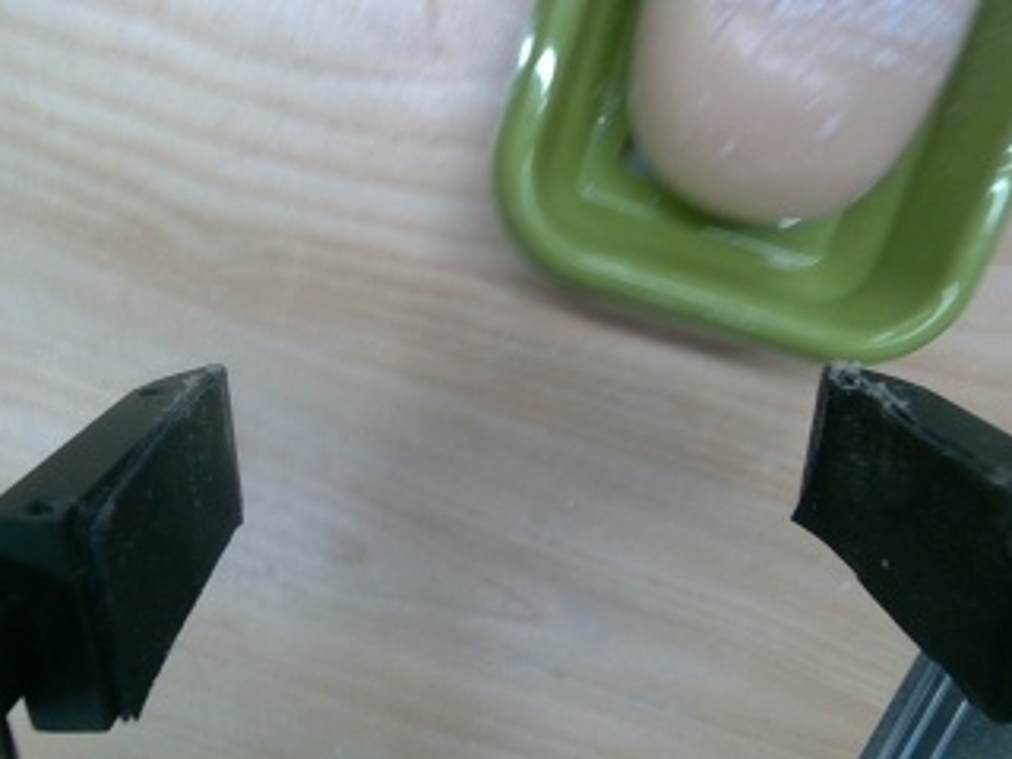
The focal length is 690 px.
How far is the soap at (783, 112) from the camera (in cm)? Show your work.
Physical size ~ 5.2 cm
Edges: (630, 112), (928, 112)
Size in the image = 928 - 630 = 298 px
Depth = focal length * physical size / size in the image = 690 * 5.2 / 298 = 12.0 cm
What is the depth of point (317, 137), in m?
0.154
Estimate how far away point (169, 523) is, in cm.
7.7
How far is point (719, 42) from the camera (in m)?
0.117
